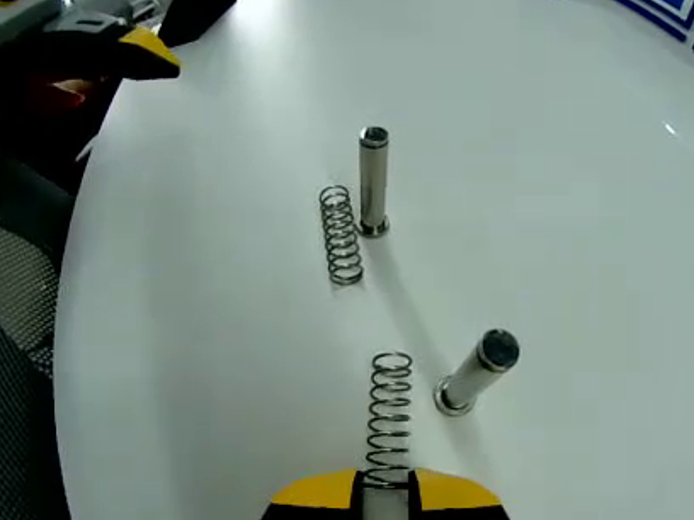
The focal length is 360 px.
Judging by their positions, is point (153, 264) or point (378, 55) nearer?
point (153, 264)

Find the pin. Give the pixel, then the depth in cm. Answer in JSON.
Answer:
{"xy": [478, 369], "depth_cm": 8.8}

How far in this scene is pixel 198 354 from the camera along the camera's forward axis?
14.8 cm

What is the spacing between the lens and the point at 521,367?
0.446 ft

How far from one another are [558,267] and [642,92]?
0.37 metres

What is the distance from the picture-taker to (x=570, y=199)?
19.0cm

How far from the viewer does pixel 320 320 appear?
154 mm

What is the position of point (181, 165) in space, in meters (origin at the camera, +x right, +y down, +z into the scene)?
(-0.114, -0.067, 0.223)

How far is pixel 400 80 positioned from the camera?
0.27 meters

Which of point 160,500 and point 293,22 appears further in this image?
point 293,22

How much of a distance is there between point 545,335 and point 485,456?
0.06 m

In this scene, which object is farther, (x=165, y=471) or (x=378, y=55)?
(x=378, y=55)

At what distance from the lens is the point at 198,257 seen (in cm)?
17.8

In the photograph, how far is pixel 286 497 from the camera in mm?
77

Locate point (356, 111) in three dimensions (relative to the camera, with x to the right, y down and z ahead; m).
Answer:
(0.005, -0.107, 0.242)

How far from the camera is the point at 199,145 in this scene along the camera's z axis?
0.766 feet

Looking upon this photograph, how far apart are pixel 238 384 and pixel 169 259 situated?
0.08m

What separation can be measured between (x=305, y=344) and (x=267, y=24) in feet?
1.39
